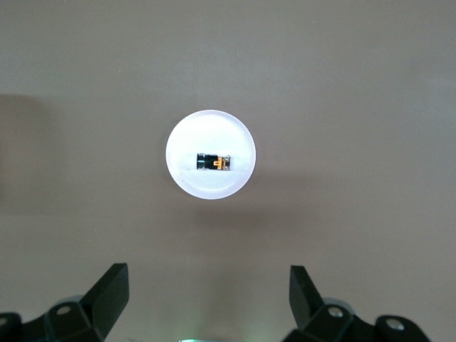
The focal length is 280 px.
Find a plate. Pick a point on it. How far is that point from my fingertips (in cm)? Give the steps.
Where the fingertips would meet: at (211, 272), depth ≈ 16.4 cm
Plate: at (211, 187), depth ≈ 59.6 cm
Ahead = object depth − fingertip depth = 59.6 − 16.4 = 43.2 cm
Right of the fingertips ≈ -2.9 cm
Down from the fingertips ≈ -2.8 cm
Total distance = √(ahead² + right² + down²) = √(43.2² + (-2.9)² + (-2.8)²) = 43.4 cm
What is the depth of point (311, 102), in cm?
56.9
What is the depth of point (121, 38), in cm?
54.7
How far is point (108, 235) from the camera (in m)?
0.619
